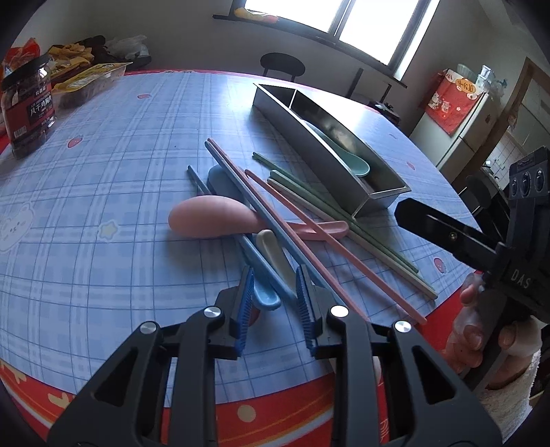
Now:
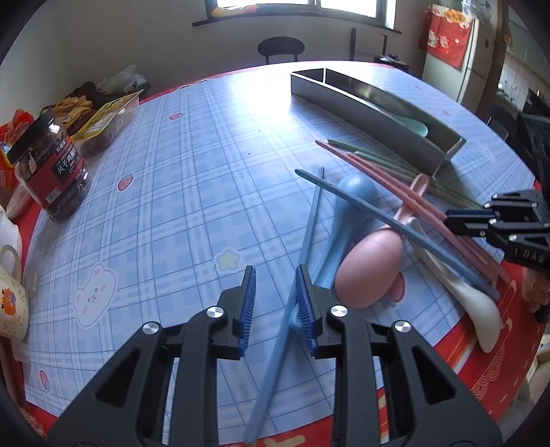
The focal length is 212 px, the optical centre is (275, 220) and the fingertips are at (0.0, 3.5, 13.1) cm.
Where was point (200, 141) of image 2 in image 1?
[145, 124]
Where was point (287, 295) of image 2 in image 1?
[138, 276]
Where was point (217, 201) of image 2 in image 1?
[126, 179]
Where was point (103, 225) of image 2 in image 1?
[44, 172]
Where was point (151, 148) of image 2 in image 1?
[108, 118]
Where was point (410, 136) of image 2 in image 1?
[338, 168]
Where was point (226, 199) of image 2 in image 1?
[133, 179]
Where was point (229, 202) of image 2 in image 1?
[134, 182]
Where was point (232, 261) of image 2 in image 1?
[110, 232]
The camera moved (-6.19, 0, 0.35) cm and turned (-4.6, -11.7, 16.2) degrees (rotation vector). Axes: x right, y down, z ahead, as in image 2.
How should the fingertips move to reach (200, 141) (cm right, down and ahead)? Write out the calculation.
In image 1: (145, 124)
Lens distortion: too large to triangulate
Estimated depth: about 24.2 cm
Right of the camera: about -9.4 cm
Down from the camera: about -10.0 cm
From the fingertips = (right, down, depth) - fingertips = (-9.4, -10.0, 24.2) - (0.0, 3.5, 13.1) = (-9.4, -13.5, 11.1) cm
Between the fingers? no
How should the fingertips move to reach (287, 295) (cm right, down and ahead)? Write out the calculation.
In image 1: (138, 276)
Lens distortion: too large to triangulate
Estimated depth: about 13.2 cm
Right of the camera = (x - centre x) * depth / focal length = (287 - 275) * 13.2 / 212 = 0.7 cm
Down from the camera = (y - centre y) * depth / focal length = (295 - 220) * 13.2 / 212 = 4.7 cm
From the fingertips = (right, down, depth) - fingertips = (0.7, 4.7, 13.2) - (0.0, 3.5, 13.1) = (0.7, 1.2, 0.1) cm
Between the fingers? maybe
